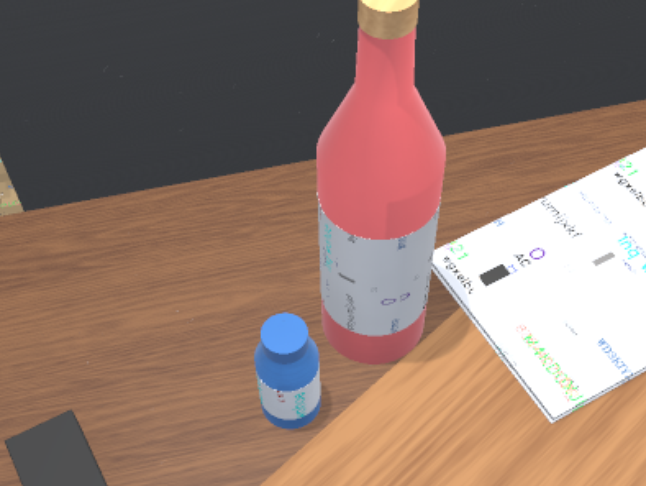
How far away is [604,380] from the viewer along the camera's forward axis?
679 millimetres

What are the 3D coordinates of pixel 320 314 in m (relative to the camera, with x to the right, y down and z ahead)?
(-0.002, 0.054, 0.729)

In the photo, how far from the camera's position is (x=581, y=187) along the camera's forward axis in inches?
30.78

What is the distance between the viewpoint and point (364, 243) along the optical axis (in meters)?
0.587

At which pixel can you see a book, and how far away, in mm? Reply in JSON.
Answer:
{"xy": [612, 276], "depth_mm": 731}

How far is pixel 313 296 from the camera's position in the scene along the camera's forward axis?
73.8 cm

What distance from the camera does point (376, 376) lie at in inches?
27.41

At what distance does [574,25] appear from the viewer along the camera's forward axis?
1054 mm

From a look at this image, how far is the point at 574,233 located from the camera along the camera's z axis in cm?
75.5

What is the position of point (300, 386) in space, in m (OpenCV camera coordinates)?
(-0.014, 0.093, 0.627)

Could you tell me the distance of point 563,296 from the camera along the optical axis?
2.365 feet

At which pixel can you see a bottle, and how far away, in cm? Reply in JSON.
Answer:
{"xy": [287, 371], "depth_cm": 61.5}
